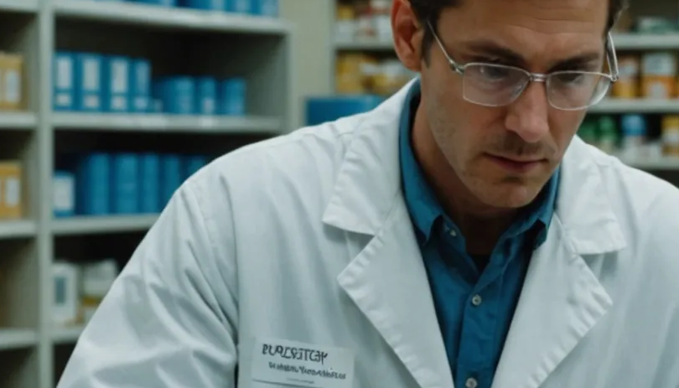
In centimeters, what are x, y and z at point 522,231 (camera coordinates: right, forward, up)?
(23, 205, -5)

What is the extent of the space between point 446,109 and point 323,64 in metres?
7.79

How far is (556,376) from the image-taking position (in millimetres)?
2016

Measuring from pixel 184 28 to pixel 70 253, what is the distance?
98cm

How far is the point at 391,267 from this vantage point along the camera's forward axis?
203cm

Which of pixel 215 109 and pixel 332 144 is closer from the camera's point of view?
pixel 332 144

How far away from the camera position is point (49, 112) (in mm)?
5320

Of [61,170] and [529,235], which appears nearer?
[529,235]

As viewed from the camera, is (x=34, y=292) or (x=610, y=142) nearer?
(x=34, y=292)

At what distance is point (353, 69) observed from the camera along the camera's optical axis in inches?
376

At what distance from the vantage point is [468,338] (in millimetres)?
2013

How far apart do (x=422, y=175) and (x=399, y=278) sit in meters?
0.15

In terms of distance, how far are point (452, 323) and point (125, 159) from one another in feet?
12.6

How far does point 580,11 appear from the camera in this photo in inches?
72.9

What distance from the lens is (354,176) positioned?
2111 millimetres

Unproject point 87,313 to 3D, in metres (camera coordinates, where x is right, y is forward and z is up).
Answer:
(-0.89, 5.74, -0.42)

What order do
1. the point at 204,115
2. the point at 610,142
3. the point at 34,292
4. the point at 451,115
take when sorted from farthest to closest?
the point at 610,142
the point at 204,115
the point at 34,292
the point at 451,115

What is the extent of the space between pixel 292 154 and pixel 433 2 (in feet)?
1.15

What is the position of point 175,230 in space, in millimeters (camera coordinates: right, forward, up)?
(-208, 2070, -47)

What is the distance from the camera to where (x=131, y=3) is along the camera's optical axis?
5842 millimetres

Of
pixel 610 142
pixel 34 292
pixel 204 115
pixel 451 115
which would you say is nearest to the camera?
pixel 451 115

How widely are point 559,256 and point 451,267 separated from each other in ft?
0.44

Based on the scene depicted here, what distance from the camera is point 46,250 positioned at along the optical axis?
532 centimetres
